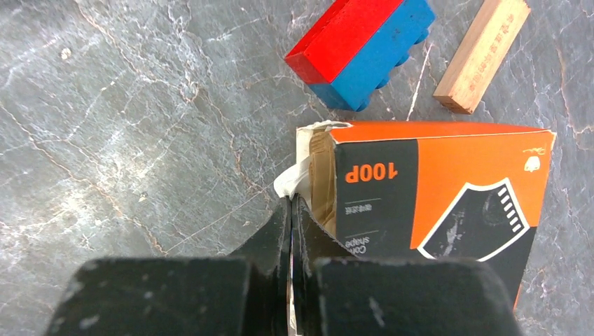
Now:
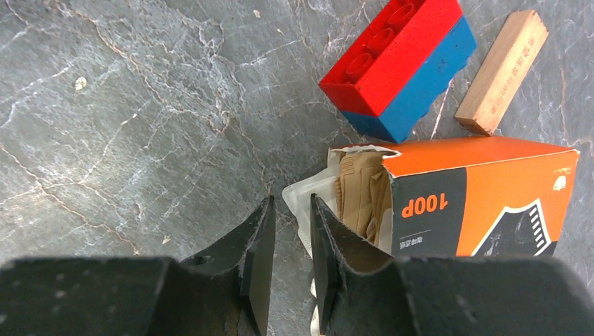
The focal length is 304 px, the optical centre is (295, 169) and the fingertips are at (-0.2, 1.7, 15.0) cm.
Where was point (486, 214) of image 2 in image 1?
[444, 189]
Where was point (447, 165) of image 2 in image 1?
[397, 136]
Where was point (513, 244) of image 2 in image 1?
[482, 225]
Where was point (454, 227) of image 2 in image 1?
[407, 198]
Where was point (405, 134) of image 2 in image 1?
[361, 101]
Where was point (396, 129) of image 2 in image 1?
[350, 96]
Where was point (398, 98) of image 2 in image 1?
[351, 65]
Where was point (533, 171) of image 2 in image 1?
[498, 148]
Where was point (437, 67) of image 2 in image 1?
[391, 36]
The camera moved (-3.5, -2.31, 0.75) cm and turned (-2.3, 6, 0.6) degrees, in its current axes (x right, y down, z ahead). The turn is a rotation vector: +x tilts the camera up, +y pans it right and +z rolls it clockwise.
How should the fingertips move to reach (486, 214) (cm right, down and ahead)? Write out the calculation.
Match in image 1: (444, 189)
Lens distortion: small
With the camera's turn undone = (444, 189) rotated by (2.3, -6, -0.6) degrees = (406, 175)
Shift in x = 406 - 486 = -80 px
Pixels from centre = 406 - 295 = 111 px
Depth = (focal length * move right - pixels from centre * move ahead) / shift = (304 * (-3.5) - 111 * 0.75) / (-80) = (-1064 - 83.25) / (-80) = -1147.25 / (-80) = 14.3 cm
Right of the camera = (x - centre x) * depth / focal length = (486 - 295) * 14.3 / 304 = 9.0 cm
Down from the camera = (y - centre y) * depth / focal length = (214 - 169) * 14.3 / 304 = 2.1 cm
Offset = (right, down, depth) - fingertips = (9.0, 2.1, 14.3) - (-0.2, 1.7, 15.0) = (9.2, 0.4, -0.7) cm
Is that point where the fingertips would close? no
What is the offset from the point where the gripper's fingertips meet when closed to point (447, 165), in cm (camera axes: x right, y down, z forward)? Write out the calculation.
Match in image 1: (397, 136)
Lens distortion: small
With the camera's turn undone = (397, 136) rotated by (2.3, -6, -0.6) degrees = (363, 124)
Shift in x = 363 - 447 = -84 px
Pixels from centre = 363 - 295 = 68 px
Depth = (focal length * move right - pixels from centre * move ahead) / shift = (304 * (-3.5) - 68 * 0.75) / (-84) = (-1064 - 51) / (-84) = -1115 / (-84) = 13.3 cm
Right of the camera = (x - centre x) * depth / focal length = (447 - 295) * 13.3 / 304 = 6.7 cm
Down from the camera = (y - centre y) * depth / focal length = (165 - 169) * 13.3 / 304 = -0.2 cm
Offset = (right, down, depth) - fingertips = (6.7, -0.2, 13.3) - (-0.2, 1.7, 15.0) = (6.9, -1.9, -1.7) cm
Is that point where the fingertips would close? no
